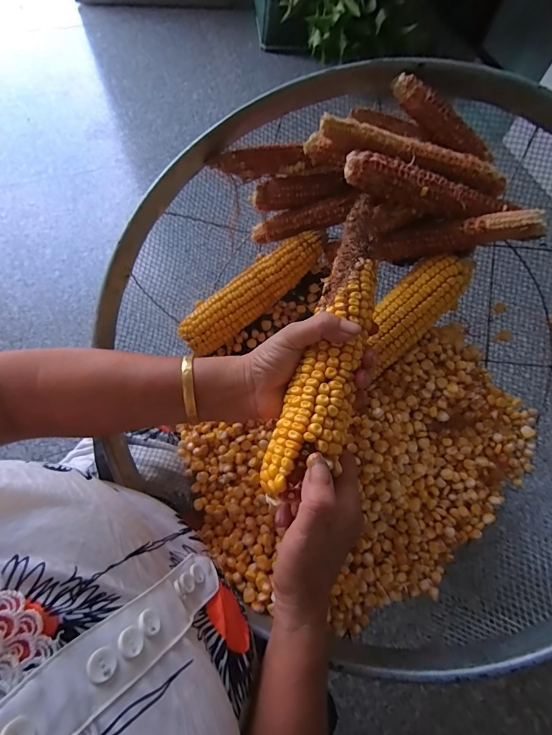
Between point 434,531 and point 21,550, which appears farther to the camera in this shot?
point 434,531

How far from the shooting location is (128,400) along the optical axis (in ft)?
0.95

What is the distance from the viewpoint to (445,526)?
0.34 metres

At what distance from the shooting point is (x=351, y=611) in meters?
0.31

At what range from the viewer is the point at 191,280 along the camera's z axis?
1.382ft

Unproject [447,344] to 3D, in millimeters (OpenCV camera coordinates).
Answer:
(176, -23, 374)

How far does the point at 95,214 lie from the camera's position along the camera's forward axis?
3.145 ft

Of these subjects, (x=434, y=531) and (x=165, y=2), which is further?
(x=165, y=2)

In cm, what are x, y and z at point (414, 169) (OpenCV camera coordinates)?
(12.3, -17.6, 32.1)

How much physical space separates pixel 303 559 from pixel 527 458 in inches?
9.93

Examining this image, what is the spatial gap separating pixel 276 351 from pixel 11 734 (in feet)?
0.76

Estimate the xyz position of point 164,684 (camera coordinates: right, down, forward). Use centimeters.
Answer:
(-5.5, 15.7, 18.1)

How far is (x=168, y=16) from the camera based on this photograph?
1314 mm

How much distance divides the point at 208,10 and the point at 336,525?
6.122 feet

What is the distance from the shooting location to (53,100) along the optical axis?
1107mm

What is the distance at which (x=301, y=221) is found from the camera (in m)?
0.39

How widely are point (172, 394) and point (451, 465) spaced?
0.27 metres

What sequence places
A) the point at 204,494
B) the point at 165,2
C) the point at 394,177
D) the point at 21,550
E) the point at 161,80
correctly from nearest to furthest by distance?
1. the point at 21,550
2. the point at 394,177
3. the point at 204,494
4. the point at 161,80
5. the point at 165,2

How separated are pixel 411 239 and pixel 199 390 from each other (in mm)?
249

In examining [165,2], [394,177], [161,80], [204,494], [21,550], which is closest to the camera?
[21,550]

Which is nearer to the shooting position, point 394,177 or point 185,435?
point 394,177

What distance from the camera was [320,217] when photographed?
0.38 meters

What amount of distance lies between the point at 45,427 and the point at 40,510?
11.2 centimetres
